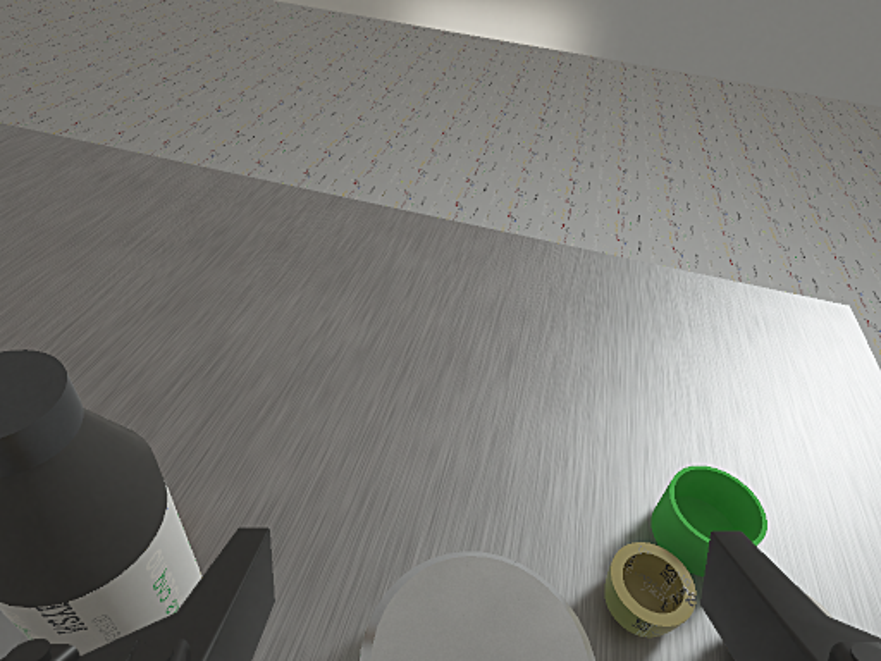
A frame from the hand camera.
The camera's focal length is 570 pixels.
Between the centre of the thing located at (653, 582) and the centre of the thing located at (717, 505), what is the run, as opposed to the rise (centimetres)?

About 5 centimetres.

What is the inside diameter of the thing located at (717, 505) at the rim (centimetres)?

About 4 centimetres.

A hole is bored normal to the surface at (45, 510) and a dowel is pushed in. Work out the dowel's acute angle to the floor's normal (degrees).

About 64°.

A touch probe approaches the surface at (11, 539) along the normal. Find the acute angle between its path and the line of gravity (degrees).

About 64°.

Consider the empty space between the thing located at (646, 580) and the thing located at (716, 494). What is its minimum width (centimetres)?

About 1 centimetre.

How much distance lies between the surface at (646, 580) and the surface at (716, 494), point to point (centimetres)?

About 6 centimetres.

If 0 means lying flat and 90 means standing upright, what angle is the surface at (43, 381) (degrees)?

About 0°.

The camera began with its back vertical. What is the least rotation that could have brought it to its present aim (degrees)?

About 42°.

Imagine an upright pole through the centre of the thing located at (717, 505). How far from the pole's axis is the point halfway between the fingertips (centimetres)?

About 16 centimetres.

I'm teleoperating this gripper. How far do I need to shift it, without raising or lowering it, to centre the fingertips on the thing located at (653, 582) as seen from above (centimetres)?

About 11 centimetres.

